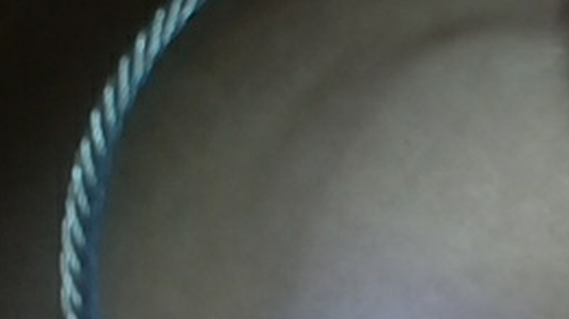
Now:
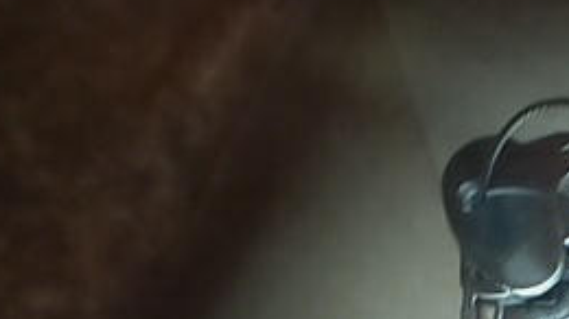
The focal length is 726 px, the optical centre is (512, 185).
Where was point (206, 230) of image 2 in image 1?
[50, 16]
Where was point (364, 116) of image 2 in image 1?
out of view
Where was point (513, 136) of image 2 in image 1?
out of view
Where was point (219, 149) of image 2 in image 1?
out of view
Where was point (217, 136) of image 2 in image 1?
out of view
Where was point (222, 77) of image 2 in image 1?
out of view
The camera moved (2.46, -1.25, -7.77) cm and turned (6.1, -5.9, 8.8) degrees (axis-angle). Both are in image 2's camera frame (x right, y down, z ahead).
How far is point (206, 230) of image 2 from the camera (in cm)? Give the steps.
Same point in image 1: (50, 16)
Lens distortion: too large to triangulate
Depth ≈ 15.8 cm
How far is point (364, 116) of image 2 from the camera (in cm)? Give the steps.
Same point in image 1: out of view, so can't triangulate
Depth ≈ 15.5 cm
